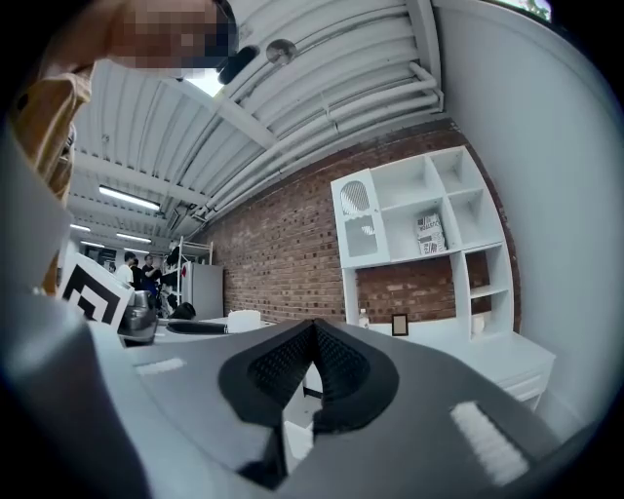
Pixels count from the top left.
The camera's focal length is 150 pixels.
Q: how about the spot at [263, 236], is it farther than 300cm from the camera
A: no
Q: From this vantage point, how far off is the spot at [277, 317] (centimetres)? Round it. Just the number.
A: 149
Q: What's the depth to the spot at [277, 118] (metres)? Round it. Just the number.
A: 1.28
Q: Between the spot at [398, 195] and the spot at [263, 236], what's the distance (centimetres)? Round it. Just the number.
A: 154
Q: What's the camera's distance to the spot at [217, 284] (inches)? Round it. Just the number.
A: 80
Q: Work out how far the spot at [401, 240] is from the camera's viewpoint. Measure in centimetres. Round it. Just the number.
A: 93
